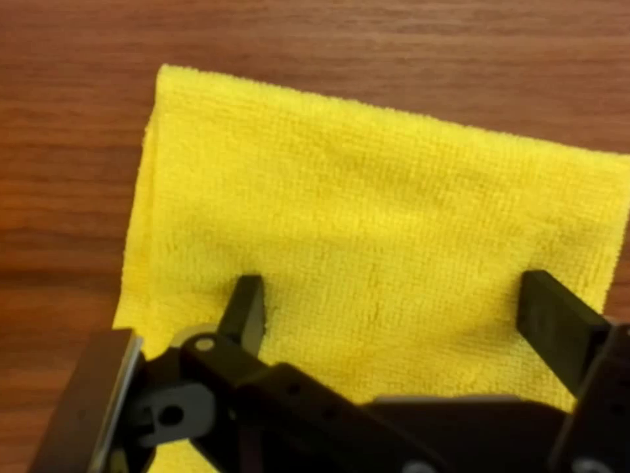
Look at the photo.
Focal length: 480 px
Need depth of the surface at (543, 272) from the camera.
about 15.4 cm
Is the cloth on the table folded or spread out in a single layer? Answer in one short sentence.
The cloth is folded.
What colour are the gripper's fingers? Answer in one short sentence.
The gripper's fingers are black.
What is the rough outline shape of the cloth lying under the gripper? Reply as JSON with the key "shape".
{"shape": "rectangular"}
